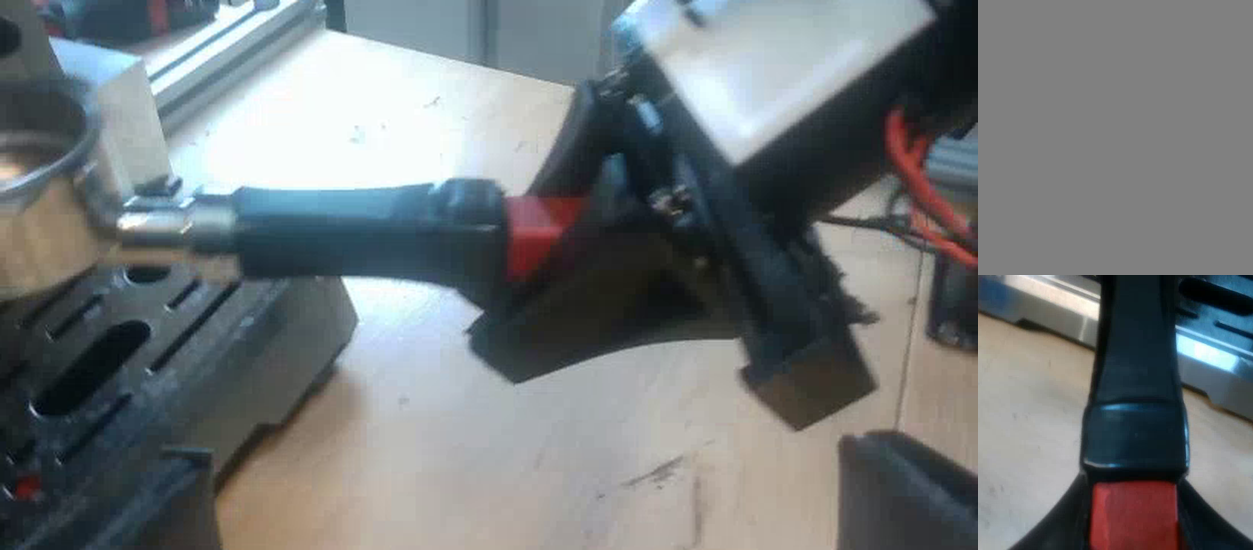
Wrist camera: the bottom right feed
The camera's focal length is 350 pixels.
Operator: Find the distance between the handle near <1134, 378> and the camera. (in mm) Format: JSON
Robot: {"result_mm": 94}
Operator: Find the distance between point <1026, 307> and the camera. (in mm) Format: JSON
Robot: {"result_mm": 271}
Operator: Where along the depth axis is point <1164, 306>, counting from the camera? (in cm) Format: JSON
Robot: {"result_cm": 10.5}
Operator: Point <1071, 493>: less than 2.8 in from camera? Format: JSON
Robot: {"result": false}
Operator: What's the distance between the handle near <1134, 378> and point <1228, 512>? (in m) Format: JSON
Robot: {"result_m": 0.187}
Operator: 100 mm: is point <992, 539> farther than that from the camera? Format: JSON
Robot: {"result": true}
